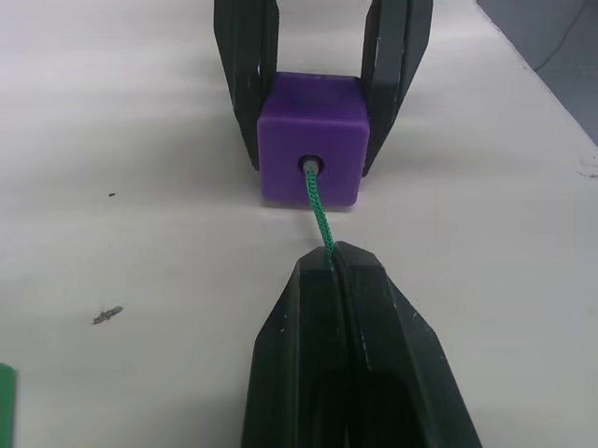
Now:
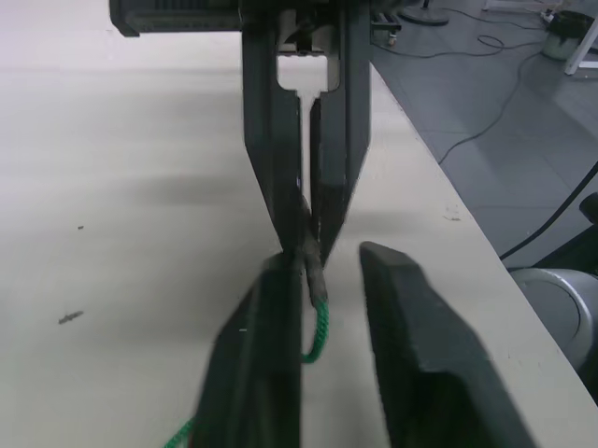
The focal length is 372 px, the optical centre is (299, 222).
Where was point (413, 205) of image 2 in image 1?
[535, 158]
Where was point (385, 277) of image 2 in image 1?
on the gripper
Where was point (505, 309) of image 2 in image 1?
out of view
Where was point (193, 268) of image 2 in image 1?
[258, 246]
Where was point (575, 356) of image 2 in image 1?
out of view
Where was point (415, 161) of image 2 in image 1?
[528, 97]
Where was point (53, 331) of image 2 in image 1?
[88, 333]
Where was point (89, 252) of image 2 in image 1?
[124, 226]
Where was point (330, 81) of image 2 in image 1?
moved
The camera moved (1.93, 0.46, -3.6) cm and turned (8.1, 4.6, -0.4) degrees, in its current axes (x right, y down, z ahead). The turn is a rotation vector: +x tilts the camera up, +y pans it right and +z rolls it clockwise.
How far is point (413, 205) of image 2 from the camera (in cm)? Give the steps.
In image 1: (535, 158)
Lens distortion: small
With the camera's turn undone = (535, 158) rotated by (-8.1, -4.6, 0.4) degrees = (493, 214)
Shift in x = 493 − 413 = 80 px
Pixels from centre = 493 − 299 = 194 px
Depth = (focal length × move right − pixels from centre × move ahead) / shift = (372 × 1.93 − 194 × (-3.6)) / 80 = (717.96 − (-698.4)) / 80 = 1416.36 / 80 = 17.7 cm
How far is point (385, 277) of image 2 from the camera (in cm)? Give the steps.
In image 1: it moves with the camera, so can't triangulate
Depth ≈ 7.7 cm
